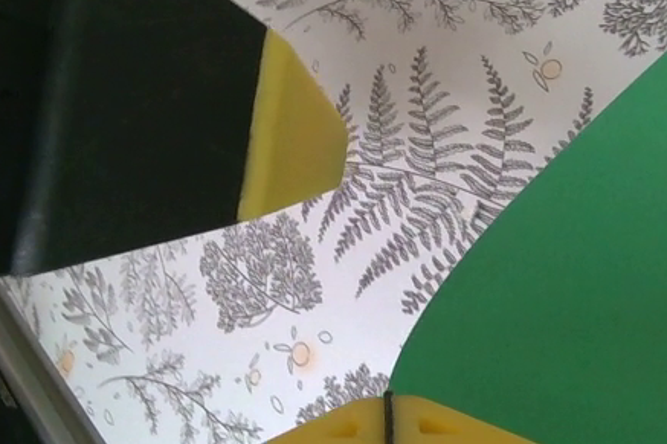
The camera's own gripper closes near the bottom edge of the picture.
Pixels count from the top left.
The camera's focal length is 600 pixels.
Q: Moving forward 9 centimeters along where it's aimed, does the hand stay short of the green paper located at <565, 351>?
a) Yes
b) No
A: b
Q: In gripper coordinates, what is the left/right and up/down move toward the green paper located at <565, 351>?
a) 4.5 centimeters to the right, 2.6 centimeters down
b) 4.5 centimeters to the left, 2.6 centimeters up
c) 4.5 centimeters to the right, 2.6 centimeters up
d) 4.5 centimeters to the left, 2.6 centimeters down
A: a
